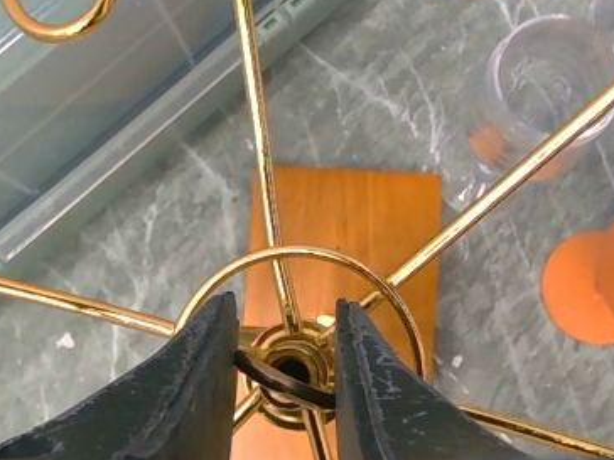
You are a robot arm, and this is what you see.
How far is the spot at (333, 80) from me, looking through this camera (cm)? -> 50.9
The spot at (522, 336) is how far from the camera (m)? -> 0.475
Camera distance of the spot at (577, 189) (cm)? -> 48.8
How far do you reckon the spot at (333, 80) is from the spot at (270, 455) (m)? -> 0.254
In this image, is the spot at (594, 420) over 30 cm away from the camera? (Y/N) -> Y
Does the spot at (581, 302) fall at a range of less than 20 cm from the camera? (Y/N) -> N
